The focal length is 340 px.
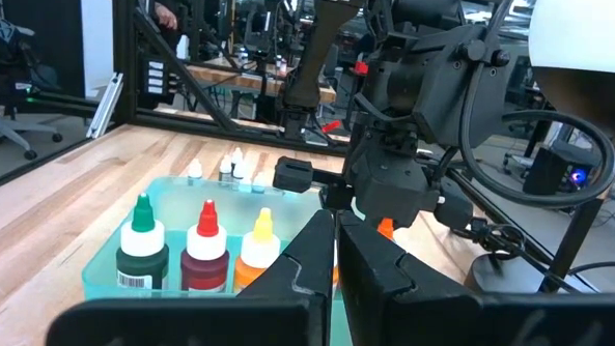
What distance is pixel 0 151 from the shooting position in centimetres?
242.5

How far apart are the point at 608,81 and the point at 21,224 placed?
1.852ft

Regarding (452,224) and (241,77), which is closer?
(452,224)

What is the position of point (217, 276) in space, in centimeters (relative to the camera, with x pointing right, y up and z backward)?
(-6.3, -7.2, -23.7)

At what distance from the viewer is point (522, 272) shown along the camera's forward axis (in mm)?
386

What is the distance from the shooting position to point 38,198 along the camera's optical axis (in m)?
0.42

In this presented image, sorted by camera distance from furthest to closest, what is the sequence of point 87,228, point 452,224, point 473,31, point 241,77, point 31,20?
1. point 31,20
2. point 241,77
3. point 87,228
4. point 452,224
5. point 473,31

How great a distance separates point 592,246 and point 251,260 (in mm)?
3092

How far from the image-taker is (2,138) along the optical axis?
265.7cm

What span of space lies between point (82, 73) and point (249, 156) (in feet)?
11.00

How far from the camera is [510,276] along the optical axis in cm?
37.6

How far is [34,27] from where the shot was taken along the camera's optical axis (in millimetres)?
2937

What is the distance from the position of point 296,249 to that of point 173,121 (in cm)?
77.7

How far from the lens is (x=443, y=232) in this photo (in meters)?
0.51

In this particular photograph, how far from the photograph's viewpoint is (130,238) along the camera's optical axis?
0.744ft

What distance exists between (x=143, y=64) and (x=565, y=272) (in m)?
0.83

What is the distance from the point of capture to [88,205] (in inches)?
16.92

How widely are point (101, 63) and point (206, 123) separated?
3.16 m

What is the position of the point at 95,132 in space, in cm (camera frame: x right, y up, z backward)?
(-41.8, 8.1, -66.3)

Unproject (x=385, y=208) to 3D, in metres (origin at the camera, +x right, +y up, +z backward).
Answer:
(0.058, -0.027, -0.253)

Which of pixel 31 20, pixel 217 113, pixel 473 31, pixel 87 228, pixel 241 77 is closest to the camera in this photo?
pixel 473 31

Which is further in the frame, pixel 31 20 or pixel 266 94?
pixel 31 20
